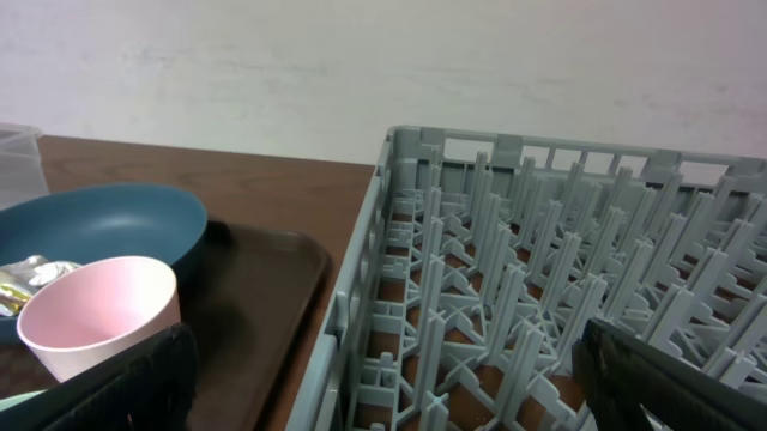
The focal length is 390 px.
Prompt: Looking at this frame, how far are the fingertips from the pink cup? (Unit: m)
Response: 0.229 m.

Prompt: Looking at this frame, how far are the fingertips from the brown serving tray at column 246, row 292? (Unit: m)
Response: 0.286 m.

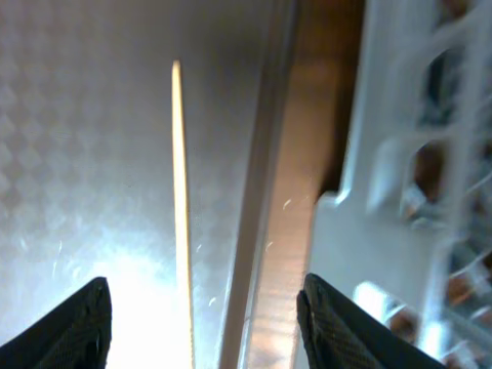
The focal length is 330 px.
Prompt: Looking at this frame, how far are the fingertips from the stick? (Unit: m)
Response: 0.126 m.

